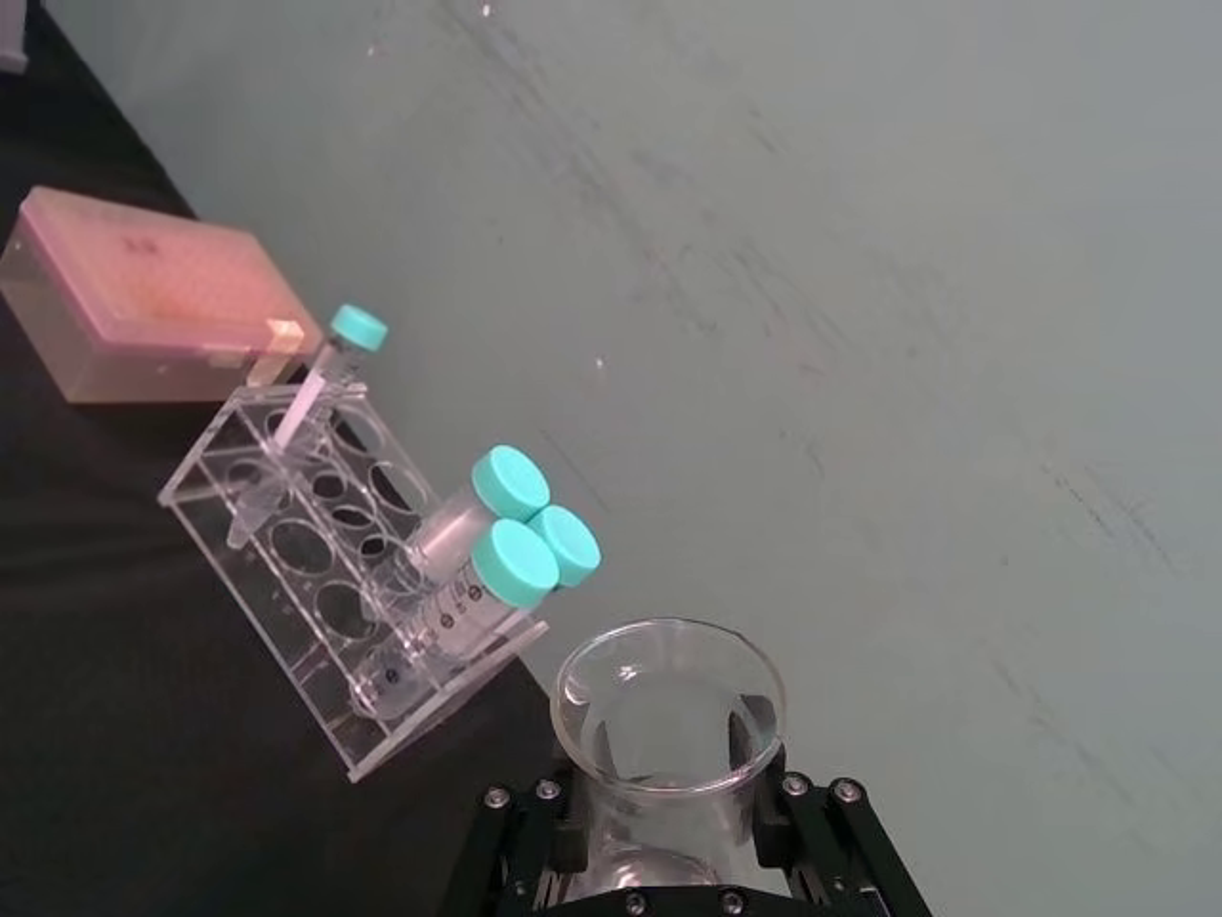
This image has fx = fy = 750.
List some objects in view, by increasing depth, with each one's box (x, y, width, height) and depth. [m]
- tube with teal cap: [351, 520, 208, 200], 0.275 m
- tube with teal cap: [363, 445, 187, 176], 0.311 m
- tube with teal cap: [227, 304, 161, 246], 0.313 m
- tube with teal cap: [527, 504, 74, 86], 0.313 m
- pink pipette tip box: [0, 187, 321, 216], 0.322 m
- clear plastic tube rack: [158, 386, 388, 395], 0.324 m

